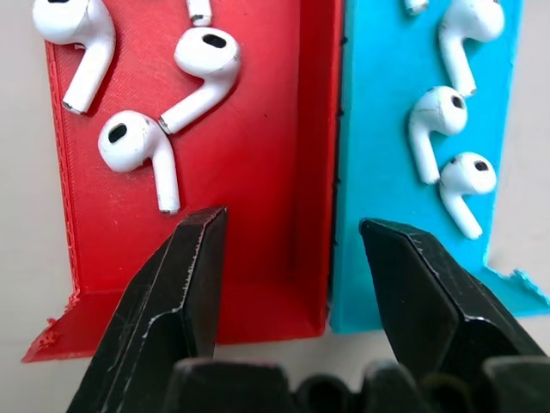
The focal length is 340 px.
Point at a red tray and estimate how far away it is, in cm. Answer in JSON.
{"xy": [256, 157], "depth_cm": 11.5}
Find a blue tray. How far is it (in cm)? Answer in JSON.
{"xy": [392, 59], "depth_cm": 11.1}
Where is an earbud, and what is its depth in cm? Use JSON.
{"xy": [132, 138], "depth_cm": 9.4}
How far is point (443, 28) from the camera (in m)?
0.11
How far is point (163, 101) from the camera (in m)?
0.11
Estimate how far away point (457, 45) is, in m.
0.11
